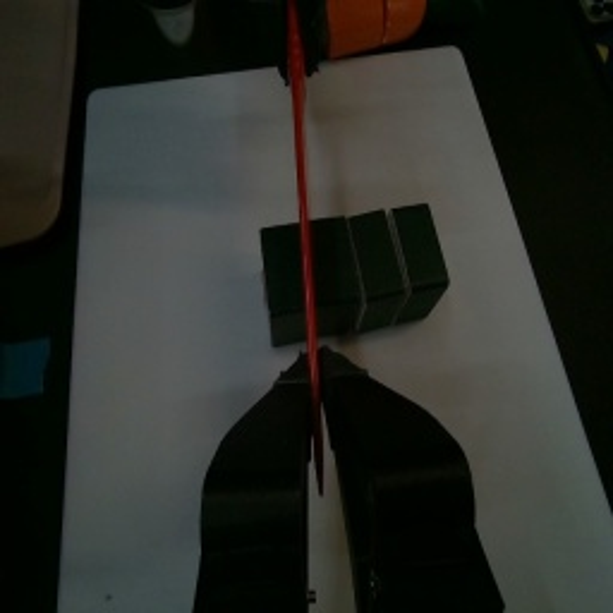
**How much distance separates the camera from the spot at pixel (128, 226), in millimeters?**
about 200 mm

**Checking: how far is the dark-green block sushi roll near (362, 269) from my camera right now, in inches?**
about 6.2 in

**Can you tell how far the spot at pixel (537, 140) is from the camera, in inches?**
about 8.6 in

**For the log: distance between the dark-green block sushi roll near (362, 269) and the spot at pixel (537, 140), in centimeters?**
about 14.4 cm

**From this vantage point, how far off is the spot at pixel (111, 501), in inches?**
about 6.1 in

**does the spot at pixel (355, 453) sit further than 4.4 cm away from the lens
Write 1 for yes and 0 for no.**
1

